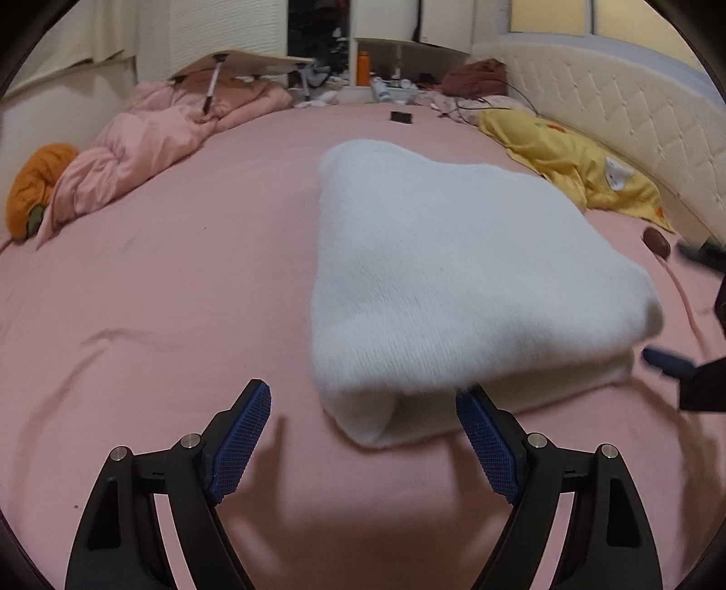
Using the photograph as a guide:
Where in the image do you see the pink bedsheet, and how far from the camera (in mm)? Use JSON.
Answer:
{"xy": [173, 282], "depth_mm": 205}

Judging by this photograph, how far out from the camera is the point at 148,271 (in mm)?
216

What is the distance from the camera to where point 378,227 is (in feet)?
0.399

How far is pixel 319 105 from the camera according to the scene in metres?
1.003

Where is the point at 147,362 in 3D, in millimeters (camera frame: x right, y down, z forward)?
(-149, 37, 149)

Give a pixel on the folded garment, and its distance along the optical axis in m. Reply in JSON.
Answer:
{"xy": [458, 268], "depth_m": 0.100}

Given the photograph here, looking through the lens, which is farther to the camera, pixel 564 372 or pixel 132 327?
pixel 132 327

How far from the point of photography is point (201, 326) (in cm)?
17.4

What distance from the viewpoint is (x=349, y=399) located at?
0.098 meters

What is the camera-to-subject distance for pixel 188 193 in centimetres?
34.3

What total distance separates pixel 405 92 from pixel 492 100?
61.8cm

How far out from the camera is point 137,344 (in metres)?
0.158

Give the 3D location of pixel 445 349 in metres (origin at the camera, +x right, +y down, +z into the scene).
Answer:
(0.026, 0.012, 0.084)

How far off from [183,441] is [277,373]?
8.6 centimetres

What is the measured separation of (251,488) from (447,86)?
1.447m

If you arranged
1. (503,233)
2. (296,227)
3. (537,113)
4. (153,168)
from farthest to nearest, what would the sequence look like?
(537,113) > (153,168) > (296,227) > (503,233)

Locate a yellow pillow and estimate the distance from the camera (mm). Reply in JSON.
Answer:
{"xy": [572, 159], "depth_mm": 352}

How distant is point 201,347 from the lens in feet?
0.531

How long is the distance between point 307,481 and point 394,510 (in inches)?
1.67

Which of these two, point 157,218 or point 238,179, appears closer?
point 157,218

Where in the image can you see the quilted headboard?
(635, 118)
